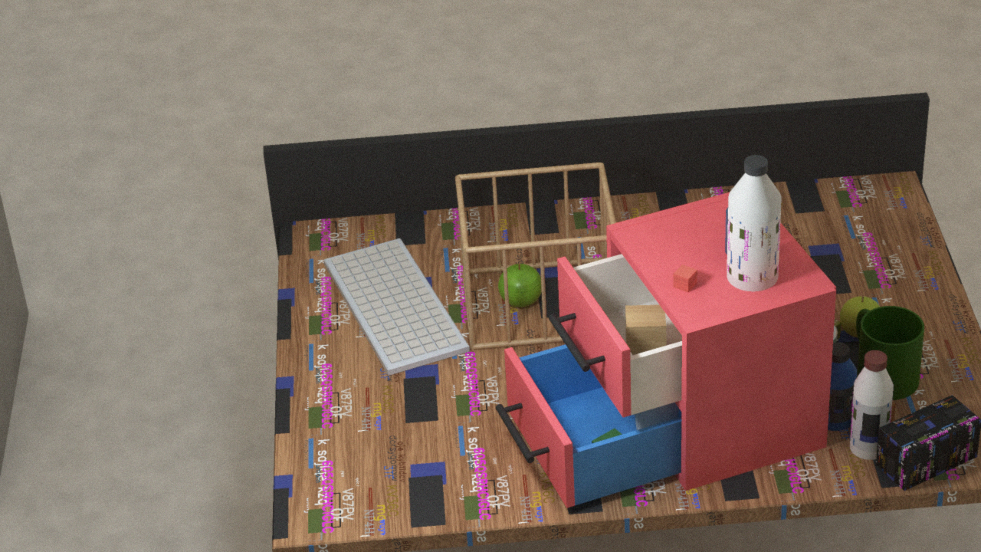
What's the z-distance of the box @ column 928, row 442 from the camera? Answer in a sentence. The z-distance from the camera to the box @ column 928, row 442 is 2.83 m.
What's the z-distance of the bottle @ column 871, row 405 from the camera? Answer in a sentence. The z-distance from the camera to the bottle @ column 871, row 405 is 2.85 m.
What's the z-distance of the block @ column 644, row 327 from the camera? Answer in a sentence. The z-distance from the camera to the block @ column 644, row 327 is 2.83 m.
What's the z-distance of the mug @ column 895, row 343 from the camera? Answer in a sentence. The z-distance from the camera to the mug @ column 895, row 343 is 3.05 m.
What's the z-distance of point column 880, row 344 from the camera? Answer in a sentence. The z-distance from the camera to point column 880, row 344 is 2.95 m.
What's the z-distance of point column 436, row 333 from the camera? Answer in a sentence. The z-distance from the camera to point column 436, row 333 is 3.16 m.
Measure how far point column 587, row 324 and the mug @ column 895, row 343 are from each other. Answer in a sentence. The distance from point column 587, row 324 to the mug @ column 895, row 343 is 0.51 m.
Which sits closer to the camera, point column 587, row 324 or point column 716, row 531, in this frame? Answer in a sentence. Between point column 587, row 324 and point column 716, row 531, the one more in the foreground is point column 587, row 324.
